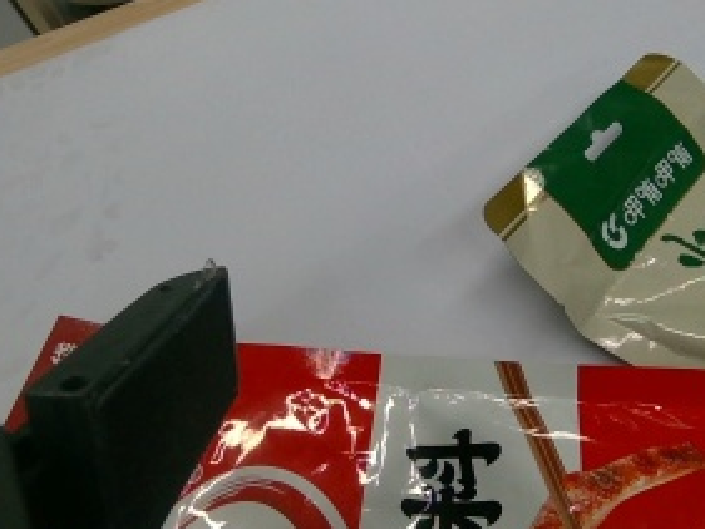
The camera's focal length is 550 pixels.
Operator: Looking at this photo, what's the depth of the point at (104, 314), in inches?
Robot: 8.6in
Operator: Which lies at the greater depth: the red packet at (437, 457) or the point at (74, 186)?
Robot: the point at (74, 186)
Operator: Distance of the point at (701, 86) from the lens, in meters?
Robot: 0.206m
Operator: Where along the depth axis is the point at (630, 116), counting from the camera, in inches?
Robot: 7.6in
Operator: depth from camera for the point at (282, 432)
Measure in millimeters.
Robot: 160mm
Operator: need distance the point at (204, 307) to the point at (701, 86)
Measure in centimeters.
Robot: 21.8cm
